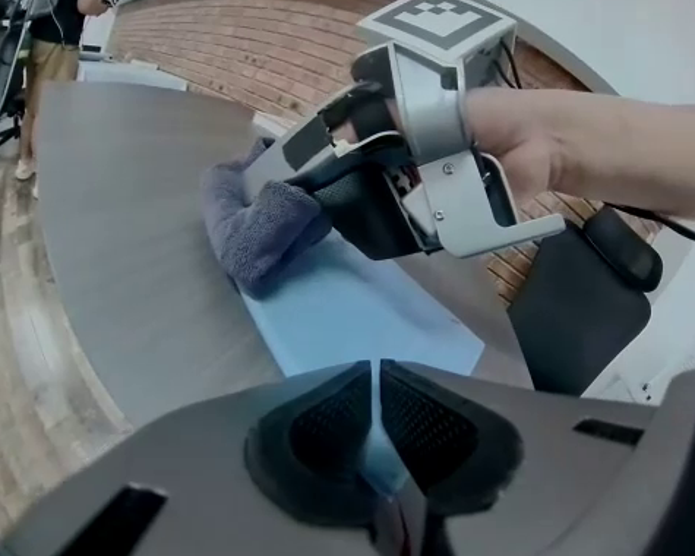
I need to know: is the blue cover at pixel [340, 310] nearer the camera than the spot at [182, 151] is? yes
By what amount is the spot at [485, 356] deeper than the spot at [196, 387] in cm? ~10.8 cm
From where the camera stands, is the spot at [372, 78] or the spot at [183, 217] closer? the spot at [372, 78]
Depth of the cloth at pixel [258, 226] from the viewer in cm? ~12.7 cm
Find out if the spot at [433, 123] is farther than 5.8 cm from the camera yes
